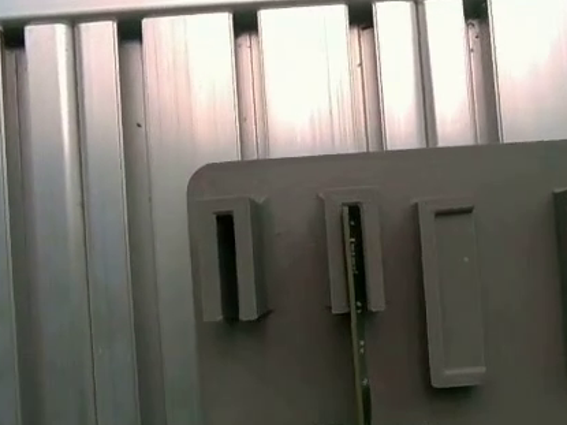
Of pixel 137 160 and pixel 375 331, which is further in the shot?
pixel 137 160

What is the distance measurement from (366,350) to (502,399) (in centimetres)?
4.7

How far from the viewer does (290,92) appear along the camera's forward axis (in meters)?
0.188

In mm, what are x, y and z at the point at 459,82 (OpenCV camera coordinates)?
(60, -44, 183)

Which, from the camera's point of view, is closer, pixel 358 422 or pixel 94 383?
pixel 358 422

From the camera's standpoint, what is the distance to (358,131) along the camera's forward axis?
18.6 centimetres

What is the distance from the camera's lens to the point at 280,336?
0.173 meters

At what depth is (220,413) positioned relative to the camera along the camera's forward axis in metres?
0.174

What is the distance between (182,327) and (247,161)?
0.194 feet

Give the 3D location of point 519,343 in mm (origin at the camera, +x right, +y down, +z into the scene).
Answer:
(76, 42, 165)

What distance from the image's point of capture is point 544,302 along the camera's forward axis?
16.6cm

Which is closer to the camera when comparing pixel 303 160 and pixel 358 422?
pixel 358 422

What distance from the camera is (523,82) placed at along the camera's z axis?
18.0 cm

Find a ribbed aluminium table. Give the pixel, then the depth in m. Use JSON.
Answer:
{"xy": [79, 249], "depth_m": 0.189}

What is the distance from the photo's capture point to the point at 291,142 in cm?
18.6

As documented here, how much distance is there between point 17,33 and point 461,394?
0.195 metres

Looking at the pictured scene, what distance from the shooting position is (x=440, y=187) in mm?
171

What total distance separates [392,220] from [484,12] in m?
0.082
